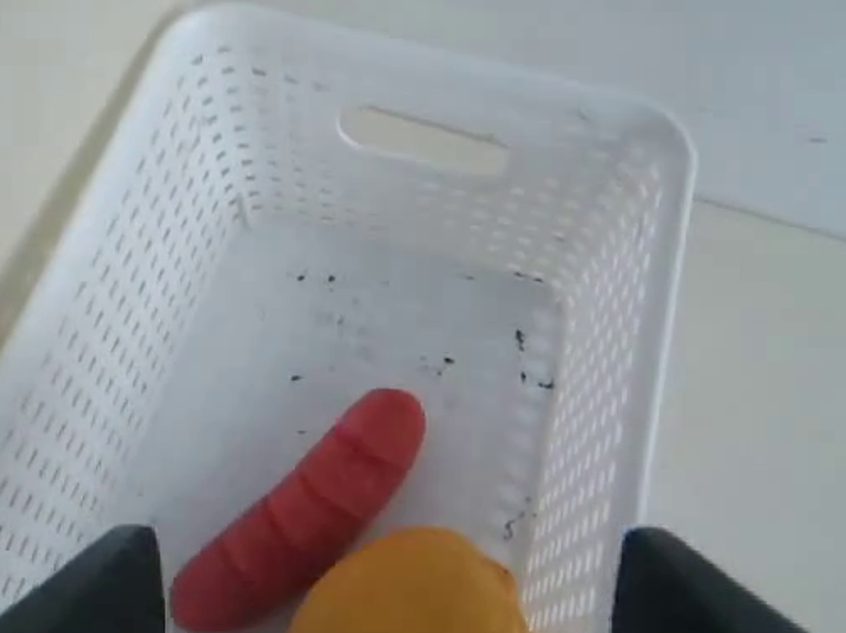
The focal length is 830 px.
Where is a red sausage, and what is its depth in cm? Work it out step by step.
Position in the image: (297, 531)
Edges: (191, 630), (421, 410)
Size in the image = sqrt((421 - 191)^2 + (630 - 410)^2) = 318 px
Physical size: about 9.1 cm
Depth = focal length * physical size / size in the image = 830 * 9.1 / 318 = 23.8 cm
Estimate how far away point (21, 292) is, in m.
0.202
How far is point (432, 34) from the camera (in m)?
0.289
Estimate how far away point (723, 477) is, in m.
0.274
